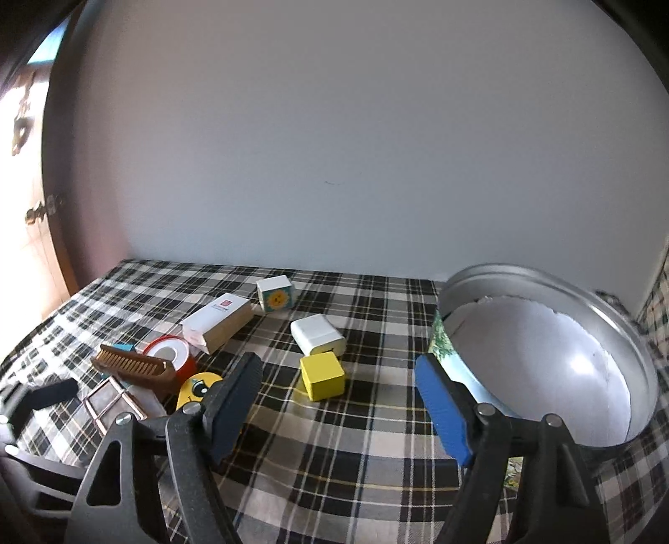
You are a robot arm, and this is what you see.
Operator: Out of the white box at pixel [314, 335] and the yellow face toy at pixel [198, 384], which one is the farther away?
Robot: The white box.
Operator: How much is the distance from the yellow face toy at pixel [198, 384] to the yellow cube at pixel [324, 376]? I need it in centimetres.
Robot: 9.6 centimeters.
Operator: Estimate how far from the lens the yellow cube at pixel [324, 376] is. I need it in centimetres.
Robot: 18.4 centimeters.
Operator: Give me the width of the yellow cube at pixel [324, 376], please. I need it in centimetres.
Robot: 3.2 centimeters.
